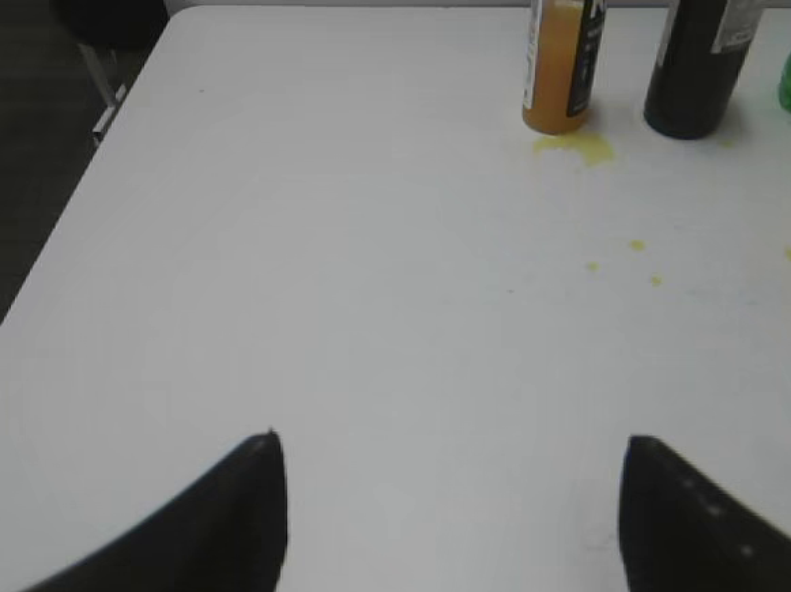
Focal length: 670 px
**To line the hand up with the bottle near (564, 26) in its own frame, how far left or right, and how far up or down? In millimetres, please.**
72 millimetres right, 90 millimetres up

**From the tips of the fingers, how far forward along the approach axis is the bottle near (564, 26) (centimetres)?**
around 34.7 centimetres

